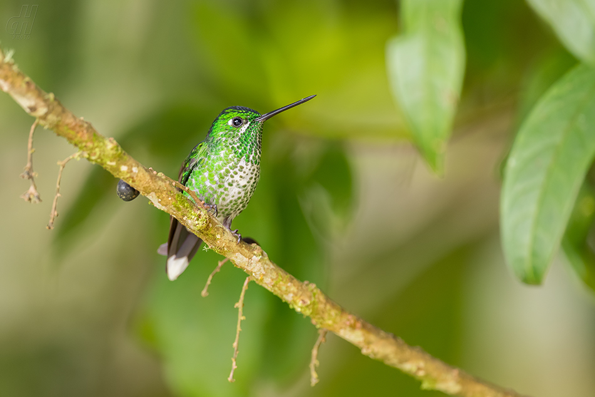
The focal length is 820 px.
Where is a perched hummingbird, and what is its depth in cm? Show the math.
Position in the image: (220, 176)
Endpoints: (168, 277), (254, 110)
Size in the image = √((254 - 168)² + (277 - 110)²) = 188 px
Physical size ≈ 6.0 cm
Depth = focal length × physical size / size in the image = 820 × 6.0 / 188 = 26.2 cm
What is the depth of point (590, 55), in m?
0.313
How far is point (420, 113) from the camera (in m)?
0.304
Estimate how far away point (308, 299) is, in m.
0.283
